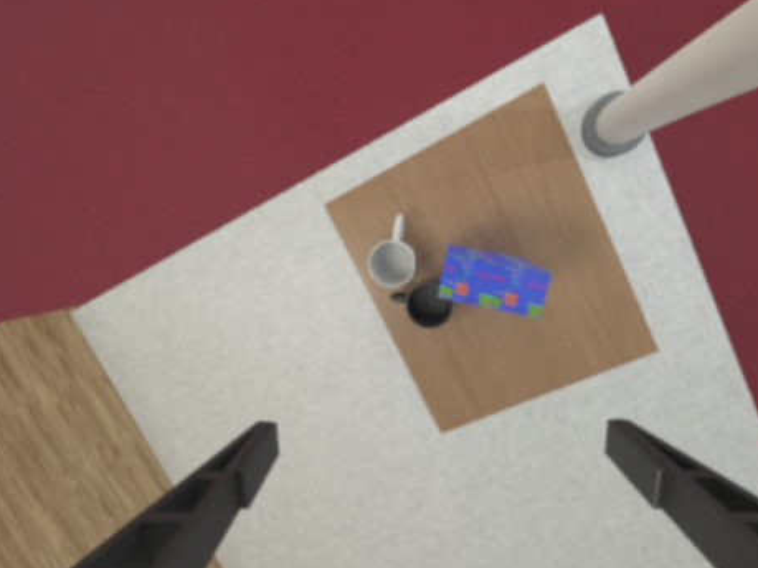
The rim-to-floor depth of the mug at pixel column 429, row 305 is 6.7 cm.
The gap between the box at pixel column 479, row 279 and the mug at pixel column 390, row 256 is 4.4 cm.
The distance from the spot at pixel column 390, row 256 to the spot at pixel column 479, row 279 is 24.3 cm.
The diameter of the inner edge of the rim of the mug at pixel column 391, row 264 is 7.0 cm.
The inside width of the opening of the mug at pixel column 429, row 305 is 7.0 cm.
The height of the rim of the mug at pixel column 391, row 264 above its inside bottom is 6.5 cm.
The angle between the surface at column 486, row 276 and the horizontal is 0°.
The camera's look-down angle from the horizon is 76°.
